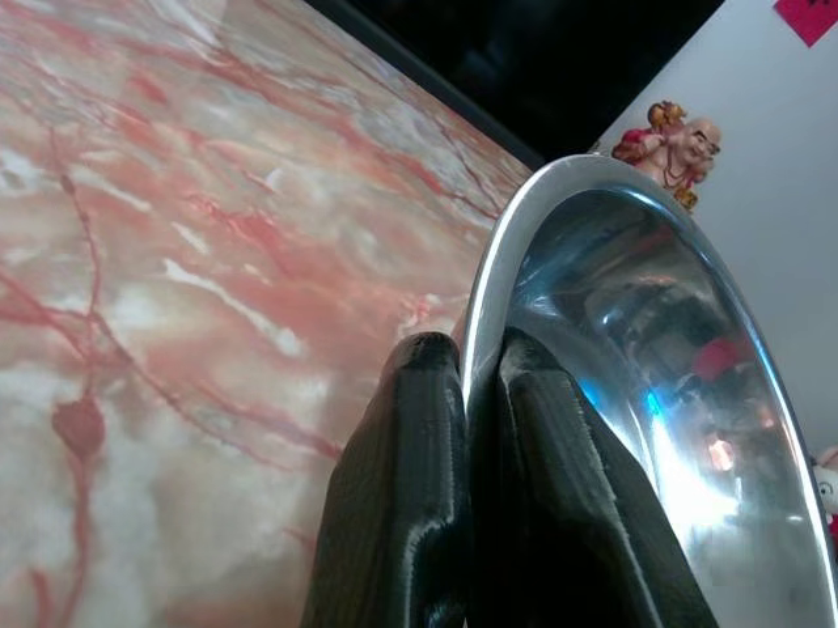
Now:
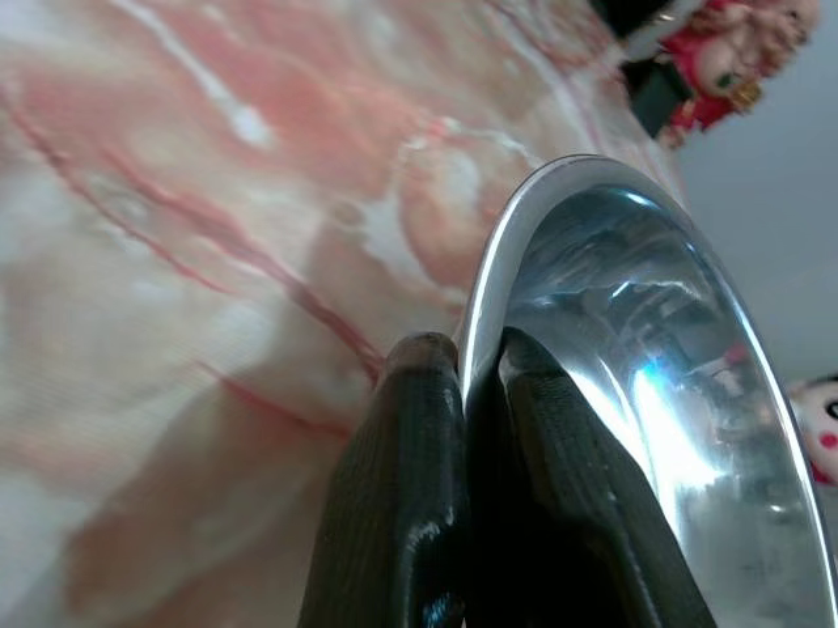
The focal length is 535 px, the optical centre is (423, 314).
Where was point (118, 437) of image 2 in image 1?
[242, 593]
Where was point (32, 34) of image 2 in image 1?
[146, 319]
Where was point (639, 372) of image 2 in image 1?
hidden
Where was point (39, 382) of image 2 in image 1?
[187, 560]
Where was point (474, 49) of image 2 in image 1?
[440, 234]
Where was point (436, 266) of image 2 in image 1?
hidden
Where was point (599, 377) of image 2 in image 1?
hidden
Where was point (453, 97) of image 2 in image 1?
[431, 278]
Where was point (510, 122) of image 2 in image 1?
hidden
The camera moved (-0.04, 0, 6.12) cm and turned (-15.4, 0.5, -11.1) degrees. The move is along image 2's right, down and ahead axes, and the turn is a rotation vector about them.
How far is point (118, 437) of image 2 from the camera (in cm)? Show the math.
Match in image 1: (242, 593)
Lens distortion: small
Corrected for the turn = (242, 593) rotated by (15.4, -0.5, 11.1) degrees = (219, 395)
Shift in x = 219 - 118 = 101 px
Pixels from centre = 219 - 423 = -204 px
Depth = (focal length * move right - pixels from centre * move ahead) / shift = (535 * (-0.04) - (-204) * 6.12) / 101 = (-21.4 - (-1248.48)) / 101 = 1227.08 / 101 = 12.1 cm
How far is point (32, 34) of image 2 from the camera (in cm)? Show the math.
Match in image 1: (146, 319)
Lens distortion: small
Corrected for the turn = (146, 319) rotated by (15.4, -0.5, 11.1) degrees = (145, 115)
Shift in x = 145 - 32 = 113 px
Pixels from centre = 145 - 423 = -278 px
Depth = (focal length * move right - pixels from centre * move ahead) / shift = (535 * (-0.04) - (-278) * 6.12) / 113 = (-21.4 - (-1701.36)) / 113 = 1679.96 / 113 = 14.9 cm
